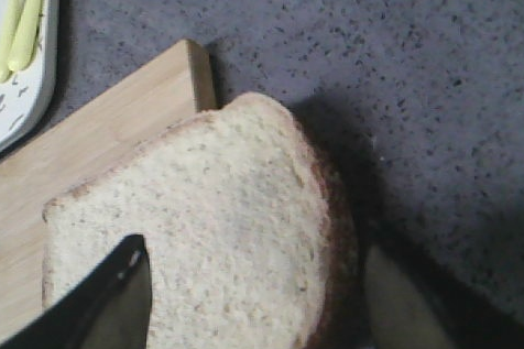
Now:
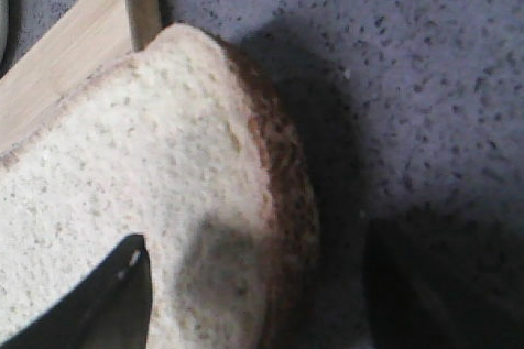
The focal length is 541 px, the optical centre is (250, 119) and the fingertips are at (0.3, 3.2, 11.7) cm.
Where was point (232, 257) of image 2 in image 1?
[295, 264]
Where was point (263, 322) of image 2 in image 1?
[322, 309]
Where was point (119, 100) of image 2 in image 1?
[195, 146]
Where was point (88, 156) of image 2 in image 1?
[164, 189]
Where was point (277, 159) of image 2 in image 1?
[332, 194]
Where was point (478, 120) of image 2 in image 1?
[474, 176]
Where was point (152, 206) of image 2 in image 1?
[225, 227]
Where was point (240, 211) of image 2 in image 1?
[303, 231]
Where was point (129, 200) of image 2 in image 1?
[203, 223]
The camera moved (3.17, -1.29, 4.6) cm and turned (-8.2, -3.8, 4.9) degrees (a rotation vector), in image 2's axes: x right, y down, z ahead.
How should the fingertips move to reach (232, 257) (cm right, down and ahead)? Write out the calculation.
Same point in image 1: (295, 264)
Lens distortion: small
With the camera's turn undone = (295, 264) rotated by (8.2, 3.8, -4.9) degrees = (338, 179)
Shift in x = 338 - 232 = 106 px
Pixels from centre = 338 - 250 = 88 px
Depth = (focal length · move right - pixels from centre · move ahead) / shift = (541 · 3.17 - 88 · 4.6) / 106 = (1714.97 - 404.8) / 106 = 1310.17 / 106 = 12.4 cm
Right of the camera = (x - centre x) · depth / focal length = (232 - 250) · 12.4 / 541 = -0.4 cm
Down from the camera = (y - centre y) · depth / focal length = (257 - 119) · 12.4 / 541 = 3.2 cm
Offset = (right, down, depth) - fingertips = (-0.4, 3.2, 12.4) - (0.3, 3.2, 11.7) = (-0.7, 0.0, 0.7) cm
Between the fingers? maybe
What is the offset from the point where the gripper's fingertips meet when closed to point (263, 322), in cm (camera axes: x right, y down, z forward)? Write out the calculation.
Same point in image 1: (322, 309)
Lens distortion: small
With the camera's turn undone = (322, 309) rotated by (8.2, 3.8, -4.9) degrees = (368, 219)
Shift in x = 368 - 263 = 105 px
Pixels from centre = 368 - 250 = 118 px
Depth = (focal length · move right - pixels from centre · move ahead) / shift = (541 · 3.17 - 118 · 4.6) / 105 = (1714.97 - 542.8) / 105 = 1172.17 / 105 = 11.2 cm
Right of the camera = (x - centre x) · depth / focal length = (263 - 250) · 11.2 / 541 = 0.3 cm
Down from the camera = (y - centre y) · depth / focal length = (322 - 119) · 11.2 / 541 = 4.2 cm
Offset = (right, down, depth) - fingertips = (0.3, 4.2, 11.2) - (0.3, 3.2, 11.7) = (0.0, 1.0, -0.5) cm
Between the fingers? yes
